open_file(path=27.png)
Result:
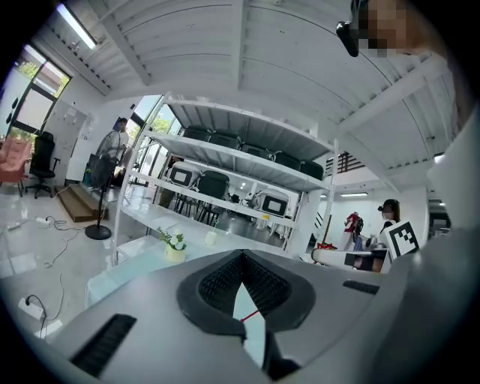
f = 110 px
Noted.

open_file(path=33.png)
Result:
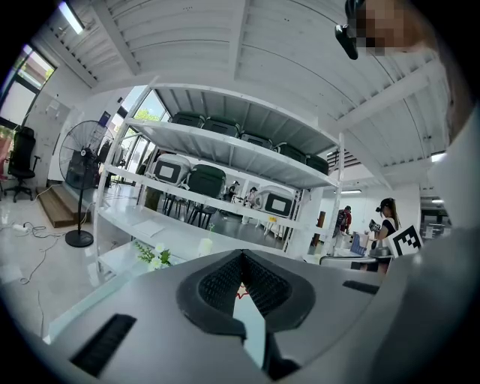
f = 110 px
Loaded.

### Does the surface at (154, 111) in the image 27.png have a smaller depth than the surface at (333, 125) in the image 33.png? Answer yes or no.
Yes.

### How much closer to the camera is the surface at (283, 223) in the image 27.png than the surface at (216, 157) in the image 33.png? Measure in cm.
26.5 centimeters.

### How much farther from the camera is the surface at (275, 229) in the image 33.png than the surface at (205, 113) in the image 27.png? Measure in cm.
233.3 centimeters.

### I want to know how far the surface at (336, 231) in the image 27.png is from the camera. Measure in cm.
About 357.5 centimeters.

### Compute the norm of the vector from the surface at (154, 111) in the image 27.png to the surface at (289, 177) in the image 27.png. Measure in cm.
About 161.1 centimeters.

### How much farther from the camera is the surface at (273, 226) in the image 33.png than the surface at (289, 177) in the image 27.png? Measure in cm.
243.4 centimeters.

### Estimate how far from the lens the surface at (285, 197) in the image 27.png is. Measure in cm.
About 107.3 centimeters.

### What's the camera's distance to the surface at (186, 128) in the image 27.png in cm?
About 101.1 centimeters.

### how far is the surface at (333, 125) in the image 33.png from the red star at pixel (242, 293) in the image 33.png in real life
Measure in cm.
About 256.8 centimeters.

